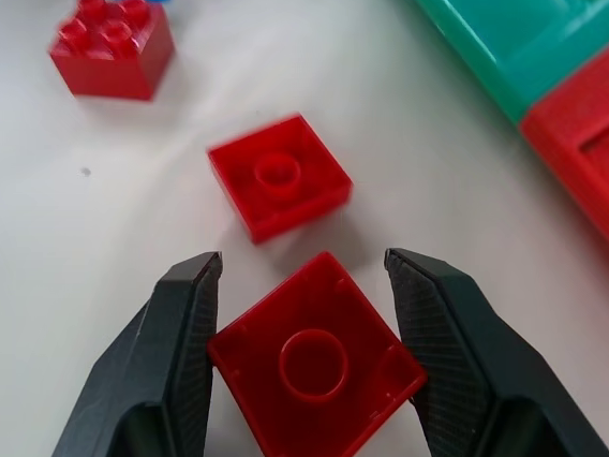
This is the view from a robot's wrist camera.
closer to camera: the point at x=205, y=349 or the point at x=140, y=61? the point at x=205, y=349
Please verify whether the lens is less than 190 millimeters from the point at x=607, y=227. yes
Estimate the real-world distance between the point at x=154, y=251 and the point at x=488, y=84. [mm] 107 millimeters
